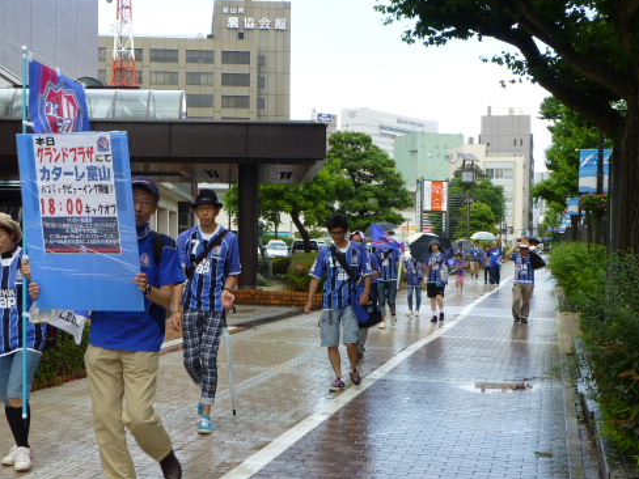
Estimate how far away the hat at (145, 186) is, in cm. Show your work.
Opposite edges: (131, 179), (159, 196)
True size across the line of sight ≈ 16.7 cm
Size in pixels = √((159 - 131)² + (196 - 179)²) = 33 px
Focal length ≈ 990 px
Depth = focal length · true size / size in pixels = 990 · 16.7 / 33 = 501.0 cm
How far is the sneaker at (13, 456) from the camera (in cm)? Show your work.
Opposite edges: (2, 460), (31, 460)
True size across the line of sight ≈ 18.8 cm
Size in pixels = 31 - 2 = 29 px
Depth = focal length · true size / size in pixels = 990 · 18.8 / 29 = 641.8 cm
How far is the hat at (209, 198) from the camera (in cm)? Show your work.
Opposite edges: (193, 203), (222, 204)
True size across the line of sight ≈ 21.7 cm
Size in pixels = √((222 - 193)² + (204 - 203)²) = 29 px
Depth = focal length · true size / size in pixels = 990 · 21.7 / 29 = 740.8 cm
